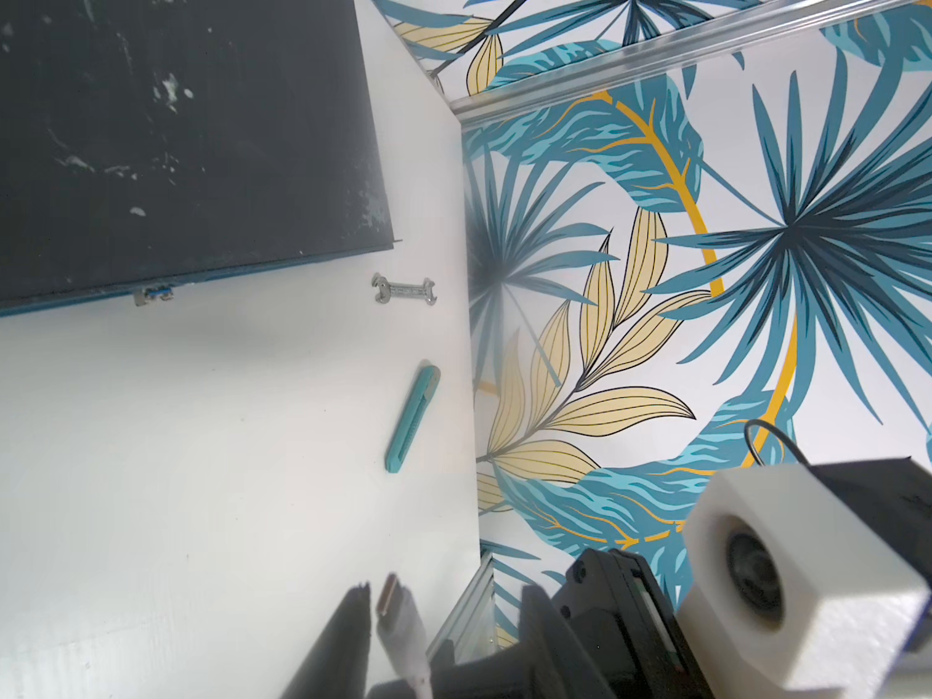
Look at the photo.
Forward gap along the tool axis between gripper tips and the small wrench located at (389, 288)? Roughly 15.0 in
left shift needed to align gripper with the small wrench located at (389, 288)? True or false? True
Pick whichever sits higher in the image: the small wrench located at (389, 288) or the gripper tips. The small wrench located at (389, 288)
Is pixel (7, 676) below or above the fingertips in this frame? Below
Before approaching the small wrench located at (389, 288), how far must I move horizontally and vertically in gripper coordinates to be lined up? Left 2.3 in, down 1.7 in
